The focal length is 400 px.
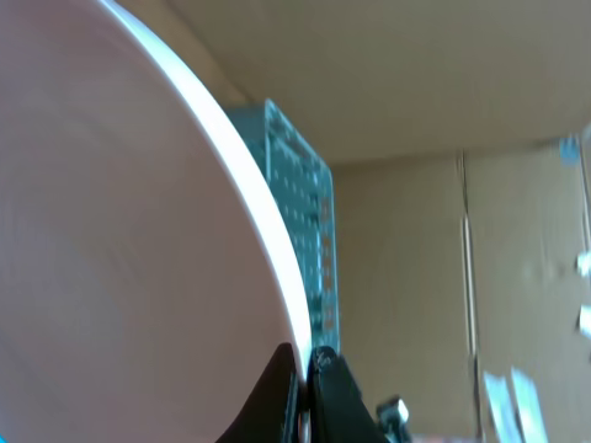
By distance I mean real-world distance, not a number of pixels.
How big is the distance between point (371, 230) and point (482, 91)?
497 millimetres

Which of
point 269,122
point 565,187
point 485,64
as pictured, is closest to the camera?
point 269,122

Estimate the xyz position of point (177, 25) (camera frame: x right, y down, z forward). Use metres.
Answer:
(-0.170, -0.285, 0.582)

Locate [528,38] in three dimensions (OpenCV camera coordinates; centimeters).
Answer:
(38.4, -30.1, 64.3)

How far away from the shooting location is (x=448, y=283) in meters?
1.085

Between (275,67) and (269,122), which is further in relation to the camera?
(275,67)

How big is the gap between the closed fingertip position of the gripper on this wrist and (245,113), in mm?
590

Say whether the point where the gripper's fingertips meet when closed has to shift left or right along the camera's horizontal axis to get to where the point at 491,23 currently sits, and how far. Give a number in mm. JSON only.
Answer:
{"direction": "right", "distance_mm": 305}

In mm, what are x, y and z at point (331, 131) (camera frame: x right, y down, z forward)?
(92, -227, 1004)

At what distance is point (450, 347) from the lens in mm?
1058

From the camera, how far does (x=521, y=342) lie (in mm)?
1003

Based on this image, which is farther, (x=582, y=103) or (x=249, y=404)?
(x=582, y=103)

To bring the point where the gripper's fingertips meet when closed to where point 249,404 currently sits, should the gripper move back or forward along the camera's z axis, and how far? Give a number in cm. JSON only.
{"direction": "back", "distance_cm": 3.0}

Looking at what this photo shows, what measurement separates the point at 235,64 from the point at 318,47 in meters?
0.155

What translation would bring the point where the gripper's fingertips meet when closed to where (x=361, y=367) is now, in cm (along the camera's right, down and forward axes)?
(18.5, 37.8, 102.7)

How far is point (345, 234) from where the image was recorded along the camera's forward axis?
1.197 meters

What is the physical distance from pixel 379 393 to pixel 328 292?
1.128 ft

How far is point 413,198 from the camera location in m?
1.151

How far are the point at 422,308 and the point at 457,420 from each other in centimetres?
29.8

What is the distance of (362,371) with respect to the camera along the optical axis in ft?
3.675

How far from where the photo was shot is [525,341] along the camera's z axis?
1002mm

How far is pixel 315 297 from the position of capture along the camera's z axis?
96.7cm

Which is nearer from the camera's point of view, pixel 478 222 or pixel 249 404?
pixel 249 404

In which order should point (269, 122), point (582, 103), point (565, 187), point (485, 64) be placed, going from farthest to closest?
point (565, 187) → point (582, 103) → point (485, 64) → point (269, 122)

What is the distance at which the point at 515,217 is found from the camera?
3.474 feet

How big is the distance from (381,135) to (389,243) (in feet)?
1.026

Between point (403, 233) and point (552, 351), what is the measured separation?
47.4cm
